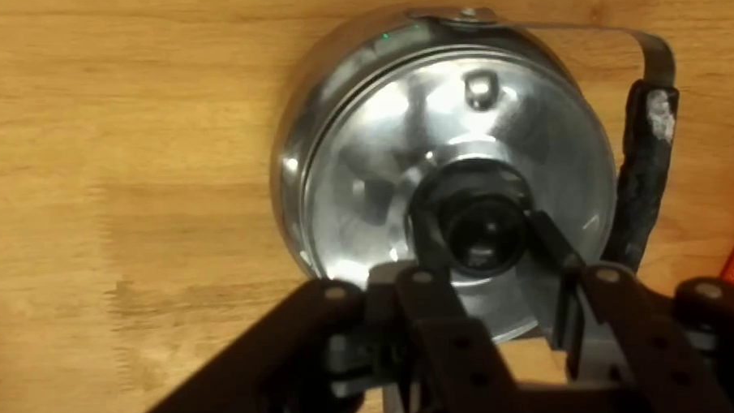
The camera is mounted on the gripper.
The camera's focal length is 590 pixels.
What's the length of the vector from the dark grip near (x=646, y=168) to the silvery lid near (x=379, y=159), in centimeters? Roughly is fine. Just about 9cm.
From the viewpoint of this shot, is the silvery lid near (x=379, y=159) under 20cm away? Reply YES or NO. YES
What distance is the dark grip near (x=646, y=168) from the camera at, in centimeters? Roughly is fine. Roughly 19cm.
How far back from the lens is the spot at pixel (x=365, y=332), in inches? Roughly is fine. That's 5in.
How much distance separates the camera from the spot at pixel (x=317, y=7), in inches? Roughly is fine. Somewhere near 9in.
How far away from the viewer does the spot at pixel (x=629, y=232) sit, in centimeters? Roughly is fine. Looks like 20cm.
